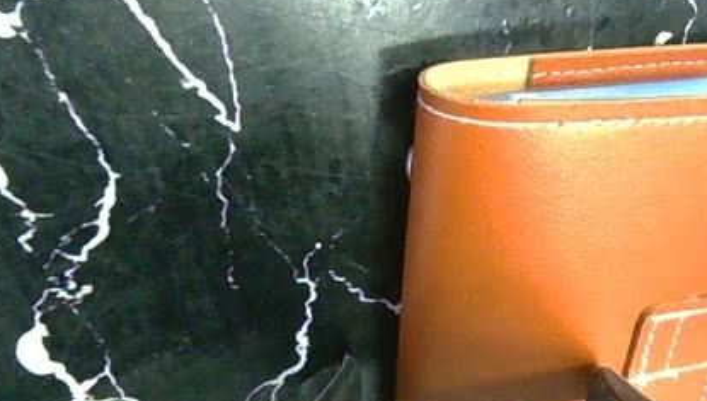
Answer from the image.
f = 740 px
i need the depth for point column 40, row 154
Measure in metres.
0.108 m
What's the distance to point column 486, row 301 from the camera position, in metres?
0.128 m
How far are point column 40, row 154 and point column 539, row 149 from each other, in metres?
0.070 m
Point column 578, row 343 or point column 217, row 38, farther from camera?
Point column 578, row 343
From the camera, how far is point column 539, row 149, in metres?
0.113 m
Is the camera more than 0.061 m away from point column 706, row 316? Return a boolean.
True
